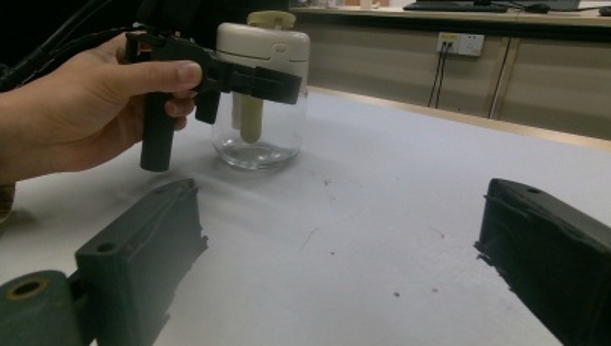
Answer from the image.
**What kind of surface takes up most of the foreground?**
It is a plain, pale tabletop with a few small specks and marks on it.

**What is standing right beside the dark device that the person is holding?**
A clear container with a cream top

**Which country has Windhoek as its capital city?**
Windhoek is the capital of Namibia.

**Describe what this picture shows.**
A person's hand holds a dark gripper-like device by a clear container with a cream top on a pale table, with two dark gripper jaws in the foreground and a wall outlet in the background.

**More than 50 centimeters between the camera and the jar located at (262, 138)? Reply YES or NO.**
NO

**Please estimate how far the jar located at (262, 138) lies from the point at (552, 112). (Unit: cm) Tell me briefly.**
~139.4 centimeters

